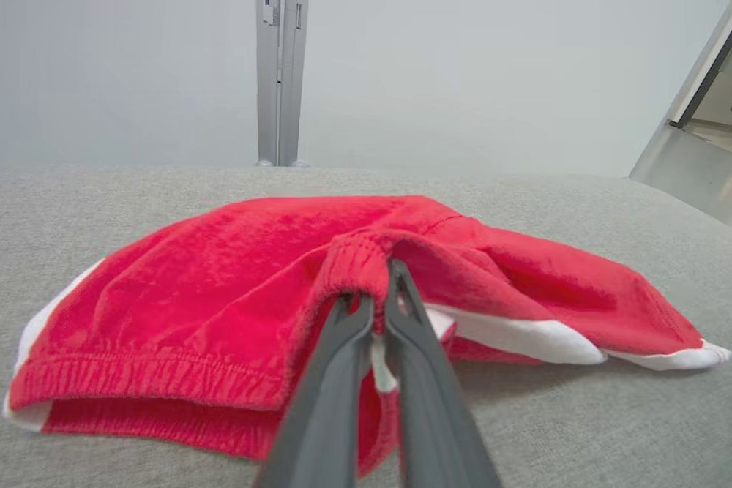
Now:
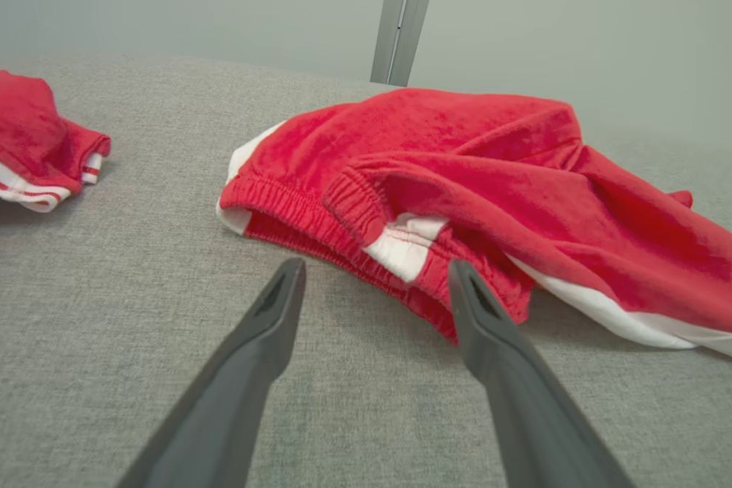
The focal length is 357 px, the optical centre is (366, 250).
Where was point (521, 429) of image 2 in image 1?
on the gripper
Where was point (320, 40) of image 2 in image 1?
[199, 117]
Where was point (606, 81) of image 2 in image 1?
[481, 125]
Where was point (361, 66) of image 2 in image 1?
[247, 137]
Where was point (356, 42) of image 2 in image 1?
[237, 115]
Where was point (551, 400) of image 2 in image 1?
on the gripper
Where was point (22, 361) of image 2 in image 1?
out of view
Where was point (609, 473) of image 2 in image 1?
on the gripper
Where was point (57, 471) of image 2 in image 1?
out of view
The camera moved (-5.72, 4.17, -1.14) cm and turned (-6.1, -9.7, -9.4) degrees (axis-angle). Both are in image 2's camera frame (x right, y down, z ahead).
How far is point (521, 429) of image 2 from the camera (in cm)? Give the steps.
Match in image 1: it moves with the camera, so can't triangulate
Estimated depth ≈ 6.2 cm
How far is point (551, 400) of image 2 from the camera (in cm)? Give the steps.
Match in image 1: it moves with the camera, so can't triangulate
Estimated depth ≈ 6.2 cm
